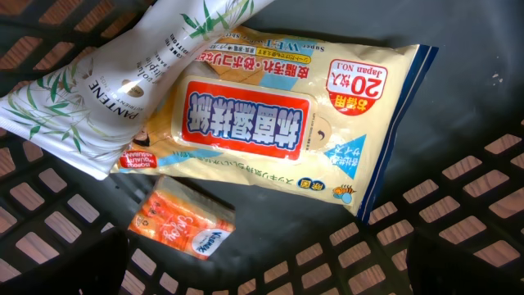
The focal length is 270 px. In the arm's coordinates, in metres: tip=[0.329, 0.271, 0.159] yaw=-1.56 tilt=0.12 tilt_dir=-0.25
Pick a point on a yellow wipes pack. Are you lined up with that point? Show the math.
Yellow wipes pack: pixel (286, 123)
Where the gripper would land: (257, 152)
Gap right in the picture ≈ 0.019 m
Gap up in the picture ≈ 0.021 m
Picture right, in the arm's axes = (cos(yaw), sin(yaw)) = (cos(-1.56), sin(-1.56)) = (0.011, -1.000)
Picture up, in the arm's axes = (-sin(yaw), cos(yaw)) = (1.000, 0.011)
Move = gap right · picture right + gap up · picture up = 0.019 · (0.011, -1.000) + 0.021 · (1.000, 0.011) = (0.021, -0.019) m
Target = tip + move = (0.329, 0.271) + (0.021, -0.019) = (0.350, 0.252) m
Length of the move = √(0.021² + (-0.019)²) = 0.028 m
Lined up (within 0.02 m)? 0.028 ≥ 0.02, so no
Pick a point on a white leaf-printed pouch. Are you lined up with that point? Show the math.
White leaf-printed pouch: pixel (124, 74)
Where the gripper would land: (257, 152)
Gap right in the picture ≈ -0.070 m
Gap up in the picture ≈ 0.054 m
Picture right, in the arm's axes = (cos(yaw), sin(yaw)) = (cos(-1.56), sin(-1.56)) = (0.011, -1.000)
Picture up, in the arm's axes = (-sin(yaw), cos(yaw)) = (1.000, 0.011)
Move = gap right · picture right + gap up · picture up = -0.070 · (0.011, -1.000) + 0.054 · (1.000, 0.011) = (0.053, 0.071) m
Target = tip + move = (0.329, 0.271) + (0.053, 0.071) = (0.382, 0.342) m
Length of the move = √(0.053² + 0.071²) = 0.089 m
Lined up (within 0.02 m)? 0.089 ≥ 0.02, so no
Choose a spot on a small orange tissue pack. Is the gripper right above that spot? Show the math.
Small orange tissue pack: pixel (182, 223)
Where the gripper would land: (257, 152)
Gap right in the picture ≈ -0.060 m
Gap up in the picture ≈ -0.064 m
Picture right, in the arm's axes = (cos(yaw), sin(yaw)) = (cos(-1.56), sin(-1.56)) = (0.011, -1.000)
Picture up, in the arm's axes = (-sin(yaw), cos(yaw)) = (1.000, 0.011)
Move = gap right · picture right + gap up · picture up = -0.060 · (0.011, -1.000) + (-0.064) · (1.000, 0.011) = (-0.065, 0.059) m
Target = tip + move = (0.329, 0.271) + (-0.065, 0.059) = (0.264, 0.330) m
Length of the move = √((-0.065)² + 0.059²) = 0.088 m
Lined up (within 0.02 m)? 0.088 ≥ 0.02, so no
